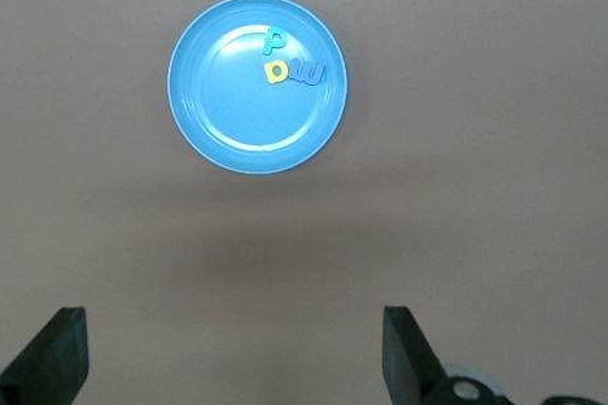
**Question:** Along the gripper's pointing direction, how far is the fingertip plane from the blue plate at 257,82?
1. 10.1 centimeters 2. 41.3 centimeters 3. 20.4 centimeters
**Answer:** 2.

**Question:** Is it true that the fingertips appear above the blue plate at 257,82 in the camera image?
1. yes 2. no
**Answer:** 2.

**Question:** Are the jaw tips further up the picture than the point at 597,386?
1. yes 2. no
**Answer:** 1.

